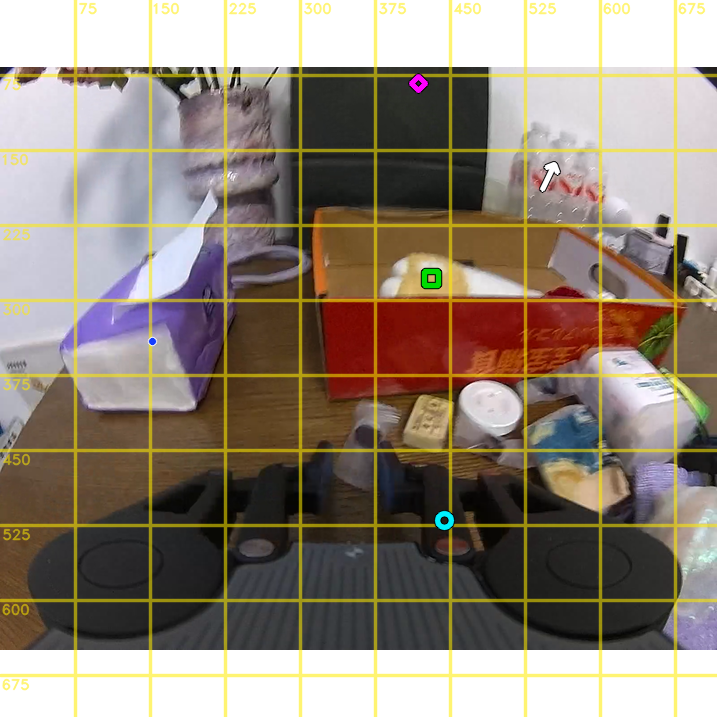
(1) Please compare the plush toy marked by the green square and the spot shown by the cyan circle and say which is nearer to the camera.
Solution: Pretty sure it's the spot shown by the cyan circle.
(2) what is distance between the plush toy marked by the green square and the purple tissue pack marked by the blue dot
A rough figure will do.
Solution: Close to 19 centimetres.
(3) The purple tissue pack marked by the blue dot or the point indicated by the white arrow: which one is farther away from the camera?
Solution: Farther: the point indicated by the white arrow
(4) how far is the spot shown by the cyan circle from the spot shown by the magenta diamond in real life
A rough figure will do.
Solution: 46 centimetres
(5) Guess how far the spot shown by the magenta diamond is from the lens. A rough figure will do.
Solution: About 30 centimetres.
